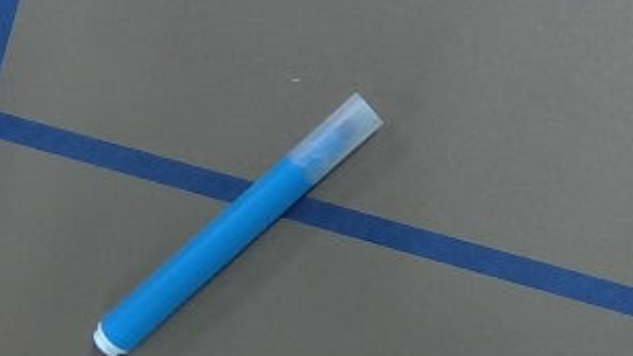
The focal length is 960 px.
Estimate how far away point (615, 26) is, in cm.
35.7
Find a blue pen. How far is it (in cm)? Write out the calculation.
Pixel: (352, 123)
Edges: (101, 348), (368, 107)
Size in the image = √((368 − 101)² + (348 − 107)²) = 360 px
True size ≈ 13.1 cm
Depth = focal length × true size / size in the image = 960 × 13.1 / 360 = 34.9 cm
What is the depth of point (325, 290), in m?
0.357
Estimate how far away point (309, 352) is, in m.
0.355
